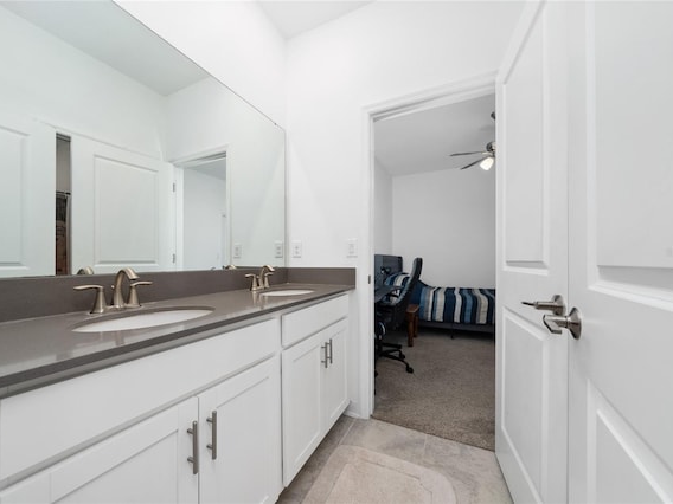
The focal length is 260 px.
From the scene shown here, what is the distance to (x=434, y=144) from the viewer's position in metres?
3.87

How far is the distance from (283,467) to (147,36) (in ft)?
6.44

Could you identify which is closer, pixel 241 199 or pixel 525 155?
pixel 525 155

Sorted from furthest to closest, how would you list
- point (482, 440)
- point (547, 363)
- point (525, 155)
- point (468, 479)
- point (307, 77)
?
point (307, 77), point (482, 440), point (468, 479), point (525, 155), point (547, 363)

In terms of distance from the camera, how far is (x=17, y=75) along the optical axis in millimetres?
808

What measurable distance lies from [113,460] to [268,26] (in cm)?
244

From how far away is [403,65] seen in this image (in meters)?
1.67

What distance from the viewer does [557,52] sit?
766mm

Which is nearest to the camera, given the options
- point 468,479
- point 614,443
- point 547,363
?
point 614,443

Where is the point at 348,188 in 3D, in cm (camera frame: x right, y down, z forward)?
(8, -43, 179)

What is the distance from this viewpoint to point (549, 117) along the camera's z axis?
829 millimetres

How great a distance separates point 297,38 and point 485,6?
1.27 m

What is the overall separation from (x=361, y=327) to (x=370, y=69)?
1710mm

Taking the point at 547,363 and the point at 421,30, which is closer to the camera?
the point at 547,363

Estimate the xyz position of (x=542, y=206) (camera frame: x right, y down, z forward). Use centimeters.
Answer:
(67, -15, 88)

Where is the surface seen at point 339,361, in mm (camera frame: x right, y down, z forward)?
(14, 652, 1576)

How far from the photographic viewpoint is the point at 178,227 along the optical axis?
1.31 metres

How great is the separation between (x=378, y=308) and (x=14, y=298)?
91.0 inches

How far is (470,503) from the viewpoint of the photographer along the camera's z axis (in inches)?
44.8

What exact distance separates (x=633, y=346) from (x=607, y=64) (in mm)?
511

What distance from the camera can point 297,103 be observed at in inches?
78.8

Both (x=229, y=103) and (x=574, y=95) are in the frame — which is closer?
(x=574, y=95)

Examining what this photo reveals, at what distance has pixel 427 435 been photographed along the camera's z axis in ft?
5.15
